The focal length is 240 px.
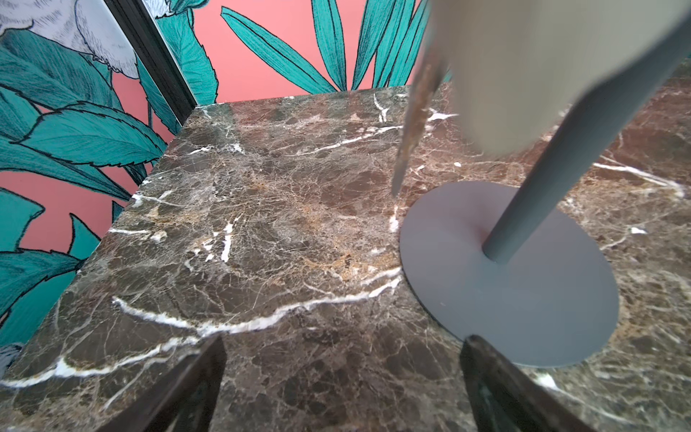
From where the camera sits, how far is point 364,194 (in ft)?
0.768

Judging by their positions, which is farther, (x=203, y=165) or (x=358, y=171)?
(x=203, y=165)

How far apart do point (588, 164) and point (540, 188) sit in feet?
0.068

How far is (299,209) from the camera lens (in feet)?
0.759

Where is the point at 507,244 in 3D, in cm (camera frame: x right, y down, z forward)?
(11.4, 2.2, 16.4)

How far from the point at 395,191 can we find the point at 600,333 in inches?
6.13

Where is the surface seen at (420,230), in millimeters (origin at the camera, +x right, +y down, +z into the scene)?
(66, 16, 197)

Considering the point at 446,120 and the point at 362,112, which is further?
the point at 362,112

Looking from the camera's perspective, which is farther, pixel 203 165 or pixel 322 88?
pixel 322 88

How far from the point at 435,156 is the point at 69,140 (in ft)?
1.277

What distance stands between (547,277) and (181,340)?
10.05 inches

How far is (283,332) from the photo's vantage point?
0.165m

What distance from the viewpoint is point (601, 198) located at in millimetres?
204

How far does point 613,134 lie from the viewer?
101 mm

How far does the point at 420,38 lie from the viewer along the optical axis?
35.5cm

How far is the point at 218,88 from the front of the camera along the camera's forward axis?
1.328ft

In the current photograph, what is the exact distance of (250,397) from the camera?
5.66 inches

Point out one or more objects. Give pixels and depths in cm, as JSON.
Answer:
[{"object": "dark grey rack", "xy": [508, 276], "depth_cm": 16.7}]
